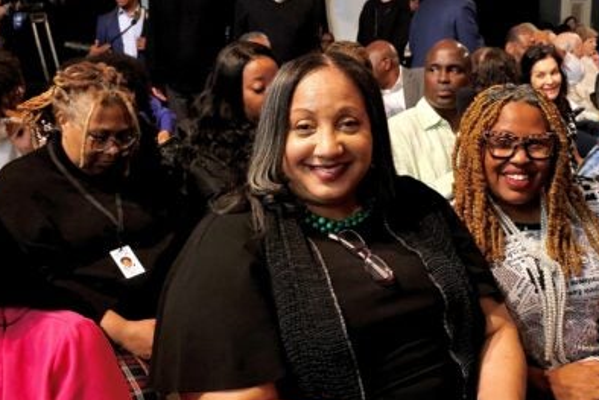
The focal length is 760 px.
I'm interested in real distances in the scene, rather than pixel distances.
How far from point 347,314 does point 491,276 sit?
16.7 inches

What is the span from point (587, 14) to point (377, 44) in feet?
28.5

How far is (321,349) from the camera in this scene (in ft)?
4.60

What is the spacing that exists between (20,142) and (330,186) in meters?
1.72

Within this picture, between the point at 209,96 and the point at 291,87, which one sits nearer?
the point at 291,87

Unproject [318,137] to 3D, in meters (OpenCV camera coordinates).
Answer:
(0.04, -0.12, 1.51)

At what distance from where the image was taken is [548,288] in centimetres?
184

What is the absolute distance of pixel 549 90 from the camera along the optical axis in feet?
12.5

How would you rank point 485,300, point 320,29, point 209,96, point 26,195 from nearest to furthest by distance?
point 485,300
point 26,195
point 209,96
point 320,29

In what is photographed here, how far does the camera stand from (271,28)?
5.16m

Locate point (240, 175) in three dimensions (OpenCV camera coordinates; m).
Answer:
(-0.19, -0.08, 2.55)

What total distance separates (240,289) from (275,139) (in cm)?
33

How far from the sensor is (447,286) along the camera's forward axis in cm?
153

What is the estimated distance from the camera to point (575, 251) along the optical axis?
1.89 metres

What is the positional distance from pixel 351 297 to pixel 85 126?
1056 millimetres

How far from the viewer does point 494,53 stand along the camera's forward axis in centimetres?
385

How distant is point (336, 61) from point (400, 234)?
0.38 m

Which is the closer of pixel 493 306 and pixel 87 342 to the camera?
pixel 87 342

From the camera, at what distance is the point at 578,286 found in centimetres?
187

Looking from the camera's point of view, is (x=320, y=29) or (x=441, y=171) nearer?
(x=441, y=171)

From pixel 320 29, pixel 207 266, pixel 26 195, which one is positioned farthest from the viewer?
pixel 320 29

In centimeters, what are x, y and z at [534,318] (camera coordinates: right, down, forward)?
(58, 29, 183)

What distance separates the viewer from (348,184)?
153cm
